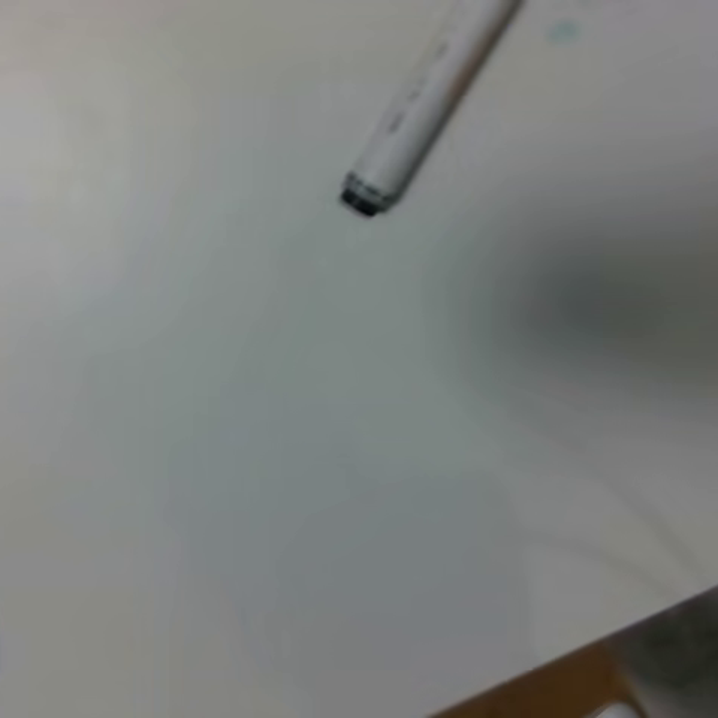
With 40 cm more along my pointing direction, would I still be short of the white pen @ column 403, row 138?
no
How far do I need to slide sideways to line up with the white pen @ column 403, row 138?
right by 2.2 cm
